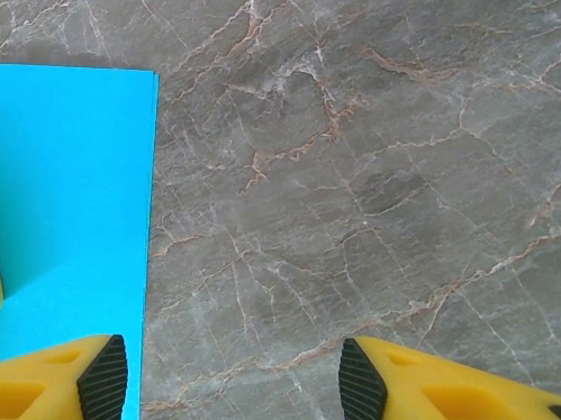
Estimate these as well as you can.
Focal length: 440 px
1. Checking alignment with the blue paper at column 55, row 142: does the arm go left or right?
left
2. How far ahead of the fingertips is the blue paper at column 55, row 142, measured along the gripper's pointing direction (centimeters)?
10.6 centimeters
